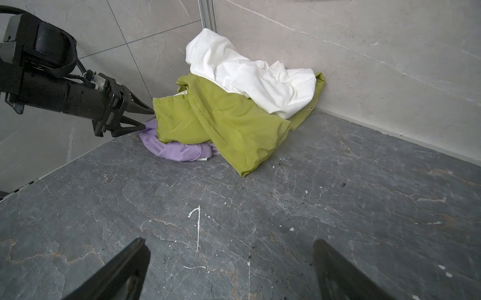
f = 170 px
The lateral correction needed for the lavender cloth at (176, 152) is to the left.
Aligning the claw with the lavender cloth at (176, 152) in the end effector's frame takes 11.0 cm to the left and 7.9 cm down.
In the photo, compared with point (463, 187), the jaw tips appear lower.
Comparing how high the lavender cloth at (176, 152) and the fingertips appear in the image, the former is higher.
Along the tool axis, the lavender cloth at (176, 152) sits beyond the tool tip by 25.7 cm.
